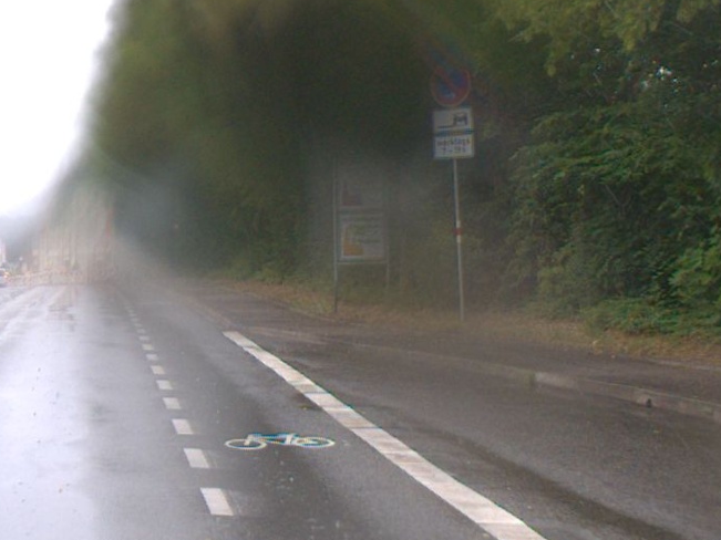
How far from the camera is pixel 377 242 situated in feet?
96.3

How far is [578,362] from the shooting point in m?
19.0

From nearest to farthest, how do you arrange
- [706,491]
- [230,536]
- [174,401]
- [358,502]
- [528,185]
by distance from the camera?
[230,536]
[358,502]
[706,491]
[174,401]
[528,185]

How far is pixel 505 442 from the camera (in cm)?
1322

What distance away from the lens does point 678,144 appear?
22160 mm

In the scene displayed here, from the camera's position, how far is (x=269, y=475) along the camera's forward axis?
1115 cm

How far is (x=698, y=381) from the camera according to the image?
17.0 m

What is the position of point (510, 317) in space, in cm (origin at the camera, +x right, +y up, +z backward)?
(202, -61, -2510)

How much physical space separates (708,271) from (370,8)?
7823 mm

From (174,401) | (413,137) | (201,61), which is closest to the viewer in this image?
(174,401)

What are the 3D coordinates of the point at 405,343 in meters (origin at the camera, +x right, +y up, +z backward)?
(0.53, -0.86, -22.28)

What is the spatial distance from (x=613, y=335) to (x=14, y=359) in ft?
22.8

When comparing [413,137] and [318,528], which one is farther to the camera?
[413,137]

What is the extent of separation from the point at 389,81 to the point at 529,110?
249 centimetres

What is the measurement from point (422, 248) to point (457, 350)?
731 centimetres

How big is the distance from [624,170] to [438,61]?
444cm

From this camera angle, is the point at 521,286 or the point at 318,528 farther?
the point at 521,286

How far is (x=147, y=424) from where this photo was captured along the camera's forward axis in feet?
46.0

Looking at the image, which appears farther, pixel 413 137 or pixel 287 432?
pixel 413 137

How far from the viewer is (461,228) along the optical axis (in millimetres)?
25380

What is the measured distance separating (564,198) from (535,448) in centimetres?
1371

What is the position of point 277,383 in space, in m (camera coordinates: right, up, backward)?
(-0.81, -1.06, -17.53)

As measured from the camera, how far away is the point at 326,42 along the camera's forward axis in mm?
31020
